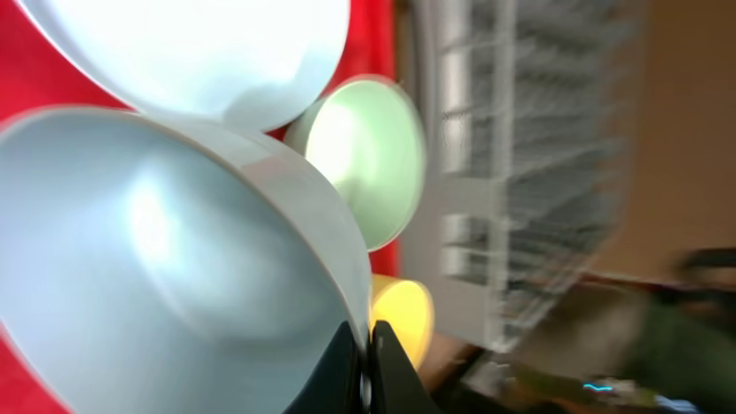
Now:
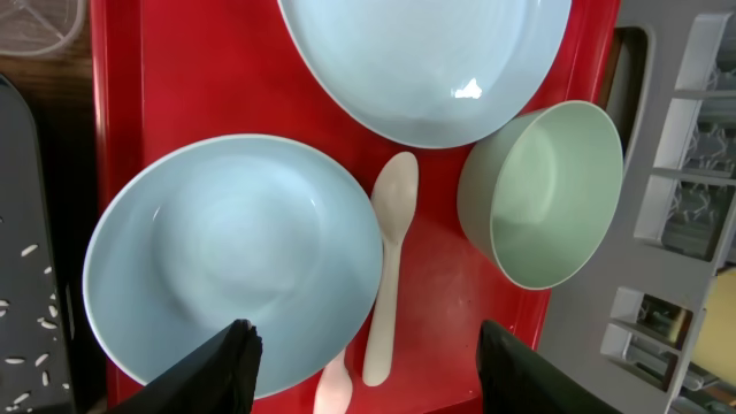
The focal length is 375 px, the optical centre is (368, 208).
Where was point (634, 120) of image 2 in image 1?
[428, 77]
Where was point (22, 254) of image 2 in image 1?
out of view
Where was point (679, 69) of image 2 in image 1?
[448, 31]
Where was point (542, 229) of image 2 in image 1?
[377, 184]
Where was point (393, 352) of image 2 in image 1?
hidden
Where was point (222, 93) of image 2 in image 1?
out of view
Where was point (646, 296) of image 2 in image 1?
[466, 220]
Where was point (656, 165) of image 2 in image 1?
[450, 112]
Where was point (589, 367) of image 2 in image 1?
[441, 291]
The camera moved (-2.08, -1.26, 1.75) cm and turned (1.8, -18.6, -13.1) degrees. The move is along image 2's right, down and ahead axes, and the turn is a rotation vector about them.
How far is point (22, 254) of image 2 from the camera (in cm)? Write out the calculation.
In image 1: out of view, so can't triangulate
Depth ≈ 15.7 cm
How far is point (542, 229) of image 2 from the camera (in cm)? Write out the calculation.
In image 1: (377, 184)
Lens distortion: small
With the camera's turn undone = (377, 184) rotated by (-1.8, 18.6, 13.1) degrees = (507, 212)
Parallax in x = 507 - 542 = -35 px
Pixels from centre = 507 - 368 = 139 px
Depth = (focal length × move right - pixels from centre × move ahead) / parallax = (375 × (-2.08) - 139 × 1.75) / (-35) = (-780 - 243.25) / (-35) = -1023.25 / (-35) = 29.2 cm
